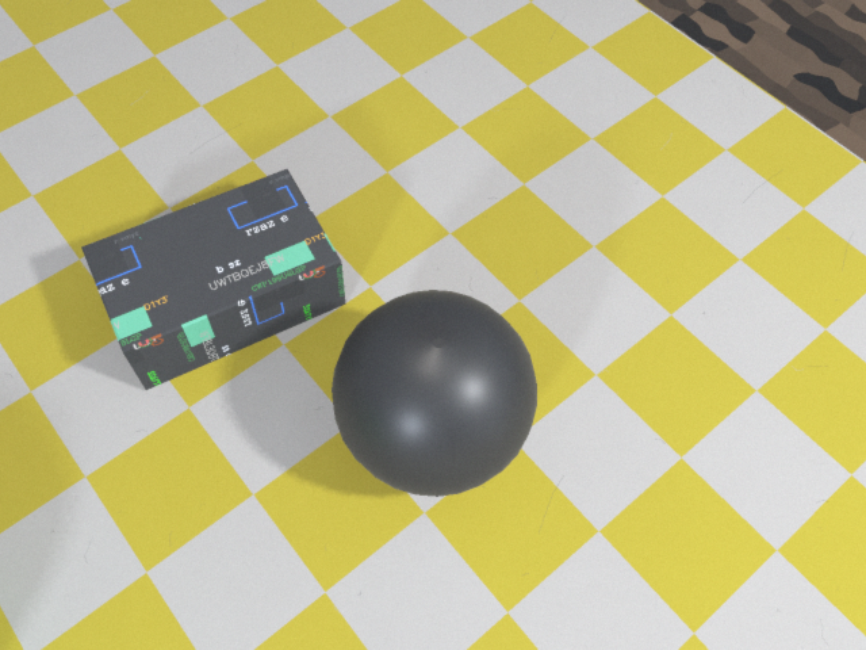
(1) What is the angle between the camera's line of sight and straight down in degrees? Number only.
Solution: 30
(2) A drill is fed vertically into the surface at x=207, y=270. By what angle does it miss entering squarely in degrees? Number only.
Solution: 0
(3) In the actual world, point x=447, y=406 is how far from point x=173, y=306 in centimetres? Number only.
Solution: 11
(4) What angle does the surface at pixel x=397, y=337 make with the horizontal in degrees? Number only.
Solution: 23
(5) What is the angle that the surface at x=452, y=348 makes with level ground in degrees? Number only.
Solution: 9
